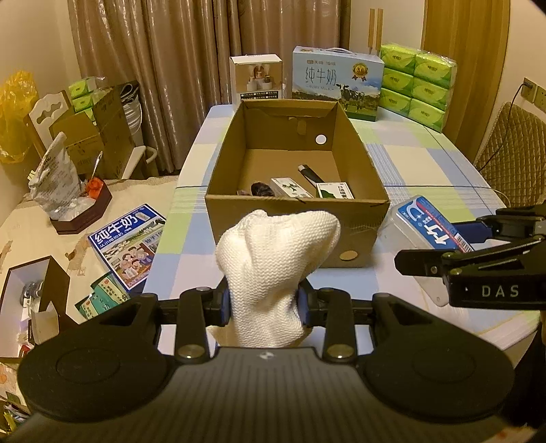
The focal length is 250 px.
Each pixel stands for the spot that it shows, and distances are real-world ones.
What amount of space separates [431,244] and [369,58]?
0.692m

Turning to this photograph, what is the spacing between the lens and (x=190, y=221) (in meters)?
0.435

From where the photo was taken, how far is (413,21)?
0.609m

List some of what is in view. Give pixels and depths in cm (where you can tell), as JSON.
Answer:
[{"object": "small white box", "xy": [257, 78], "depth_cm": 62.4}, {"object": "milk carton case", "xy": [336, 87], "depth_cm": 67.4}, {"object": "floss pick box", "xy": [427, 232], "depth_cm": 15.7}, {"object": "open cardboard box", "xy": [358, 224], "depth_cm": 29.1}, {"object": "padded chair", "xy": [512, 150]}]

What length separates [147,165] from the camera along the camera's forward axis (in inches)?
58.57

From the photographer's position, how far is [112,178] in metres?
1.043

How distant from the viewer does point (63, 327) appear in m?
0.403

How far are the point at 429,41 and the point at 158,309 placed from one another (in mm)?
1044

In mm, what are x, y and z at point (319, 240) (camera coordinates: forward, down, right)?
(126, 12, 26)

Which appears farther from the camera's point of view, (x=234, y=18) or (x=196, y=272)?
(x=234, y=18)

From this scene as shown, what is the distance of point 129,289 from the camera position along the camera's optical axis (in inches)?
19.42

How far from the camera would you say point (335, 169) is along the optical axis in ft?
1.749

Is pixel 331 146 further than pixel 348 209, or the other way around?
pixel 331 146

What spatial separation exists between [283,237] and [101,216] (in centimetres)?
98.2

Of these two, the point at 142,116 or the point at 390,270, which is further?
the point at 142,116

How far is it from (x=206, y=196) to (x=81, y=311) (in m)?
0.596

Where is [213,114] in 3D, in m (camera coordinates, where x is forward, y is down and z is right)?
(0.768, -0.334, -0.174)

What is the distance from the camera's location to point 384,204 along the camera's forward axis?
267 mm
